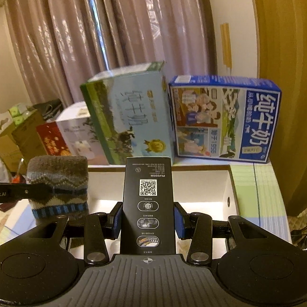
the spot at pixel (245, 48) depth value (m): 0.455
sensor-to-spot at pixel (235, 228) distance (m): 0.073
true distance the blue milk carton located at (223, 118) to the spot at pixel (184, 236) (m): 0.377
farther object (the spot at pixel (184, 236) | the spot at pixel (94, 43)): spot at pixel (94, 43)
